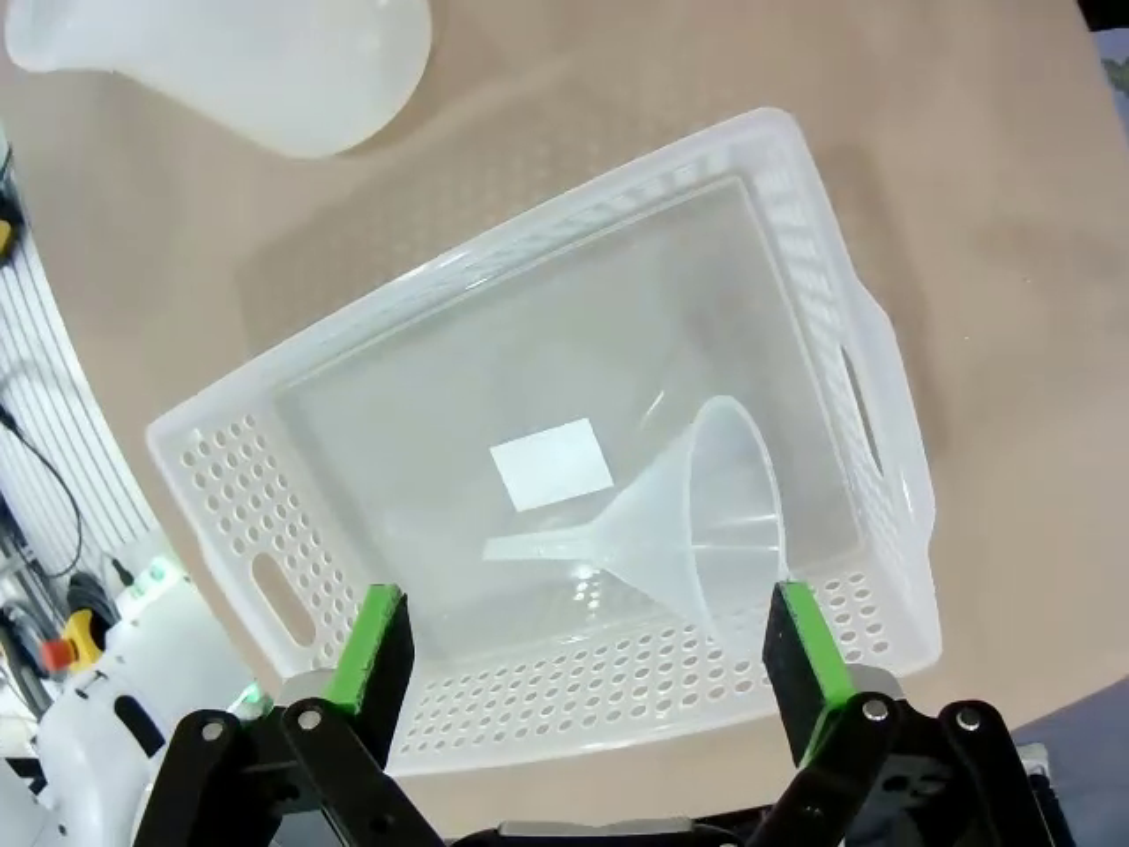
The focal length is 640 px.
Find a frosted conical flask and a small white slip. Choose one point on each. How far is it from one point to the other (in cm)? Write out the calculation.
Frosted conical flask: at (267, 60), depth: about 24.8 cm
Small white slip: at (551, 466), depth: about 30.0 cm
Gap across the image: about 24.0 cm
Depth gap = 30.0 - 24.8 = 5.2 cm
Distance = sqrt(gap across the image^2 + depth gap^2) = sqrt(24.0^2 + 5.2^2) = 24.6 cm
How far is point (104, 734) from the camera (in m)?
0.375
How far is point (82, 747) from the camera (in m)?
0.356
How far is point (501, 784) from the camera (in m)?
0.392
